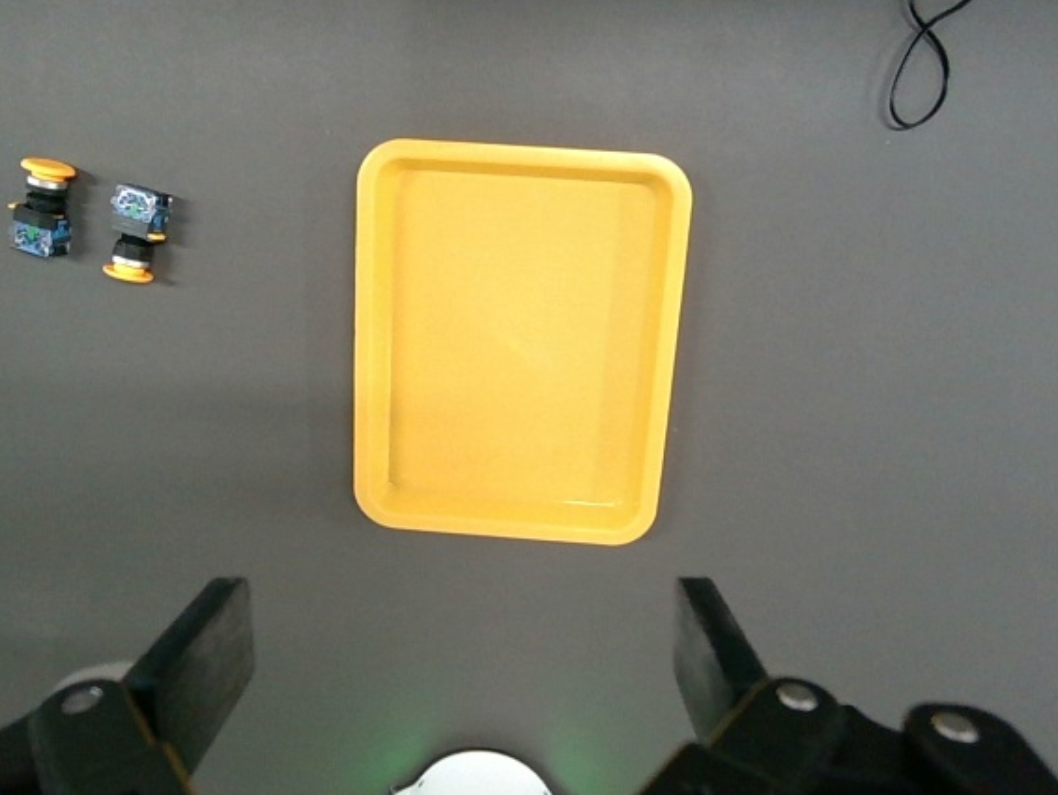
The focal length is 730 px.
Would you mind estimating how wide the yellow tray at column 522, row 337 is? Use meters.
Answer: 0.269
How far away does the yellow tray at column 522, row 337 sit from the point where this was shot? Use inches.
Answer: 24.7
